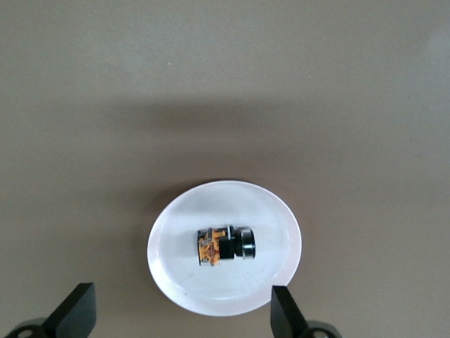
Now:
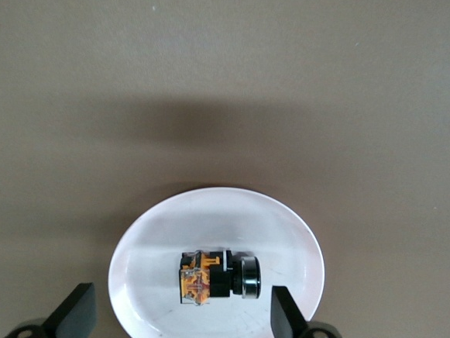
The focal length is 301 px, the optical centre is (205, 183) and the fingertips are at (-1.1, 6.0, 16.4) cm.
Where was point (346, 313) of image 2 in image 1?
[321, 269]
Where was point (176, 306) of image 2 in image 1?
[196, 269]
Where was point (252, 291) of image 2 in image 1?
[250, 253]
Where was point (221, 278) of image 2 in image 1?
[227, 244]
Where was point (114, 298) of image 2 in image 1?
[151, 266]
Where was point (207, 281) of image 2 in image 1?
[218, 248]
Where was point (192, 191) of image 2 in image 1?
[202, 185]
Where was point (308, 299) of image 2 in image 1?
[291, 258]
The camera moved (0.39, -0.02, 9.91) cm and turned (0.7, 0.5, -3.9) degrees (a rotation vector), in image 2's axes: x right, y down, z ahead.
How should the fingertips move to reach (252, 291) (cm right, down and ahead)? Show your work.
Match in image 1: (250, 253)
Lens distortion: small
Corrected for the turn = (250, 253) rotated by (-0.7, -0.5, 3.9) degrees = (242, 260)
Shift in y = 260 - 291 = -31 px
Pixels from centre = 260 - 183 = 77 px
Depth = (focal length * move down - pixels from centre * move ahead) / shift = (301 * (-0.02) - 77 * 9.91) / (-31) = (-6.02 - 763.07) / (-31) = -769.09 / (-31) = 24.8 cm
Right of the camera = (x - centre x) * depth / focal length = (252 - 205) * 24.8 / 301 = 3.9 cm
Down from the camera = (y - centre y) * depth / focal length = (291 - 183) * 24.8 / 301 = 8.9 cm
Offset = (right, down, depth) - fingertips = (3.9, 8.9, 24.8) - (-1.1, 6.0, 16.4) = (5.0, 2.9, 8.4) cm
Would closing now pinch that exact spot? no
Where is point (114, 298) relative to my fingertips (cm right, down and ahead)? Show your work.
Match in image 1: (151, 266)
Lens distortion: small
Corrected for the turn = (151, 266) rotated by (-0.7, -0.5, 3.9) degrees = (142, 266)
Shift in y = 266 - 298 = -32 px
Pixels from centre = 266 - 183 = 83 px
Depth = (focal length * move down - pixels from centre * move ahead) / shift = (301 * (-0.02) - 83 * 9.91) / (-32) = (-6.02 - 822.53) / (-32) = -828.55 / (-32) = 25.9 cm
Right of the camera = (x - centre x) * depth / focal length = (114 - 205) * 25.9 / 301 = -7.8 cm
Down from the camera = (y - centre y) * depth / focal length = (298 - 183) * 25.9 / 301 = 9.9 cm
Offset = (right, down, depth) - fingertips = (-7.8, 9.9, 25.9) - (-1.1, 6.0, 16.4) = (-6.7, 3.9, 9.5) cm
Would closing now pinch that exact spot? no
